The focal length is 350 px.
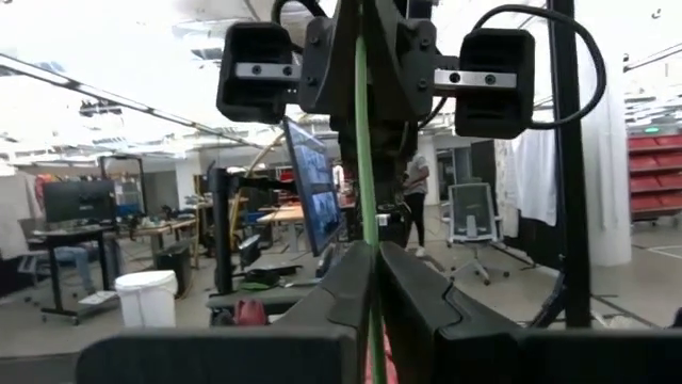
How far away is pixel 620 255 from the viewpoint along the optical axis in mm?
3688

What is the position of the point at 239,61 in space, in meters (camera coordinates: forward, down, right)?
(0.230, -0.089, -0.070)

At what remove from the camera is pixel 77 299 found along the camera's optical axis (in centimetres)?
390.0

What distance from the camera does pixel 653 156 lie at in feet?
14.490

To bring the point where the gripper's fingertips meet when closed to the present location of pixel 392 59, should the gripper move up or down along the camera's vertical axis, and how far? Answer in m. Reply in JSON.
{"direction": "up", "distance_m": 0.083}

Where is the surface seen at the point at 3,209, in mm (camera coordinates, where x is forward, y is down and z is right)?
(3904, 165, -3886)

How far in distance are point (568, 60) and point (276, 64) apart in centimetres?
57.4

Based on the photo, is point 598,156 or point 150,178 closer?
point 598,156

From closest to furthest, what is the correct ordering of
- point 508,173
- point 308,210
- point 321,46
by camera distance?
point 321,46 < point 308,210 < point 508,173

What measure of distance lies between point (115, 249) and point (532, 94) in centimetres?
491.9

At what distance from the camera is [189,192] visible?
5186mm

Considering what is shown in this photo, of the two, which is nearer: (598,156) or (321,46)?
(321,46)

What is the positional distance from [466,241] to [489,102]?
382.1cm

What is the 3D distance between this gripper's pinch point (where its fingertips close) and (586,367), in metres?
0.076

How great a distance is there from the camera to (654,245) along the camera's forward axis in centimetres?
424.2

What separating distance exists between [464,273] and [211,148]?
12.954 ft

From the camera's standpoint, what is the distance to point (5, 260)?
3.969 metres

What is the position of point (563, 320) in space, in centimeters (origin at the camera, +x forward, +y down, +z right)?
(67.8, 24.9, 43.5)

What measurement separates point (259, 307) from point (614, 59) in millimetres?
4564

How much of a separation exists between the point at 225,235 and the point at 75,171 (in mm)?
4832

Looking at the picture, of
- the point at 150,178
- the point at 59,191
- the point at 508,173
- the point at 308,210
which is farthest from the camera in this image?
the point at 150,178

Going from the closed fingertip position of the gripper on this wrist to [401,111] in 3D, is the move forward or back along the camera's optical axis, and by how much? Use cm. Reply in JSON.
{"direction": "forward", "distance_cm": 8.3}

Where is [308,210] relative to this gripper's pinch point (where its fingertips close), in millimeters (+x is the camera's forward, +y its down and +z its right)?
(874, 25, -111)

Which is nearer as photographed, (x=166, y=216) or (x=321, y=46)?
(x=321, y=46)

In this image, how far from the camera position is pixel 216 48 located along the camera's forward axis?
3643mm

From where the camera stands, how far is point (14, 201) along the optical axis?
4023mm

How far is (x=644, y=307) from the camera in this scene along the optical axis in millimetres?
2841
